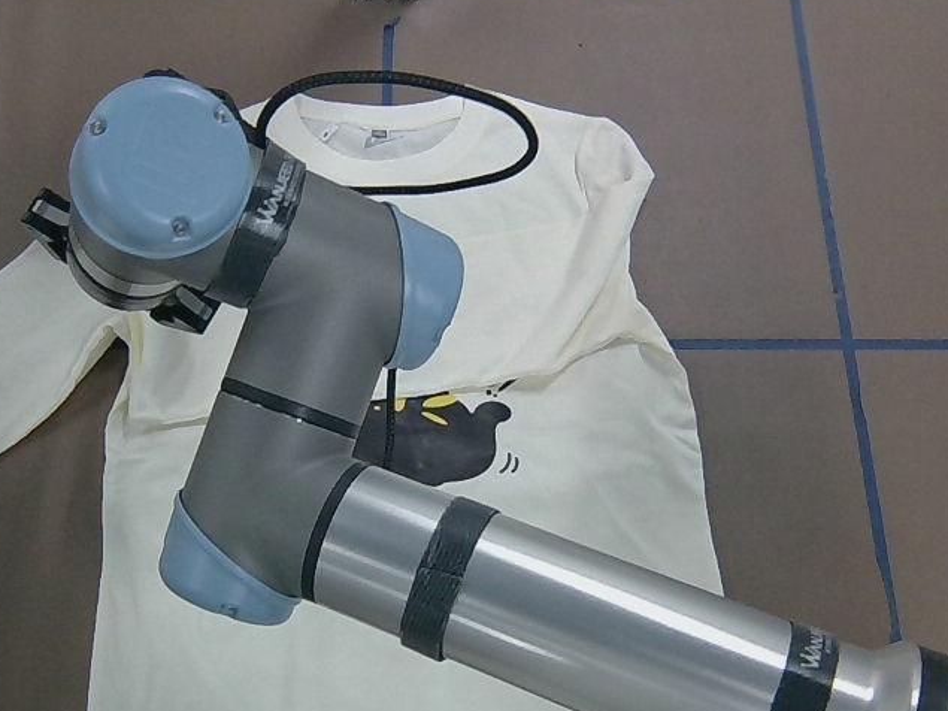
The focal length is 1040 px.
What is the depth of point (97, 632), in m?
0.81
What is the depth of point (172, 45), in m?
1.02
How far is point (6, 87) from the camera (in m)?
0.98
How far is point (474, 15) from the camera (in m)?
1.03
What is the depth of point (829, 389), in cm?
89.1
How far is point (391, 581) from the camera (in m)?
0.49
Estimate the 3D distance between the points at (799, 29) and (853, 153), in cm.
14.7
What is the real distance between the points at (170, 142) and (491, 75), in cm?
63.1
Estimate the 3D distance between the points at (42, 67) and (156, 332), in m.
0.32
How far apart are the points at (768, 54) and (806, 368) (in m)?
0.34
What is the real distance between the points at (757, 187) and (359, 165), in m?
0.37
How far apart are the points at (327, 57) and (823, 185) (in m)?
0.49
